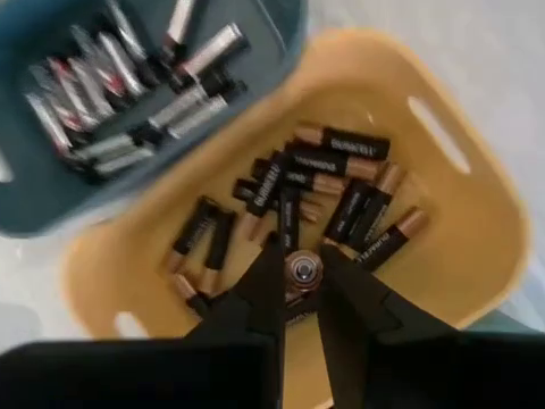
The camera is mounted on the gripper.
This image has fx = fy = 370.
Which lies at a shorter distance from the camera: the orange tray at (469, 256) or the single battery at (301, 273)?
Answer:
the single battery
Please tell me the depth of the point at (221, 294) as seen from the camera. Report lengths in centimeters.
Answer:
18.8 cm
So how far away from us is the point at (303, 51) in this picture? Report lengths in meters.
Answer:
0.121 m
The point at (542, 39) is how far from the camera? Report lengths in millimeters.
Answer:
161 mm
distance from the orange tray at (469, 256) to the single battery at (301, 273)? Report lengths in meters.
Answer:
0.074 m
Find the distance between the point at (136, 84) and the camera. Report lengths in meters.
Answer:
0.179 m
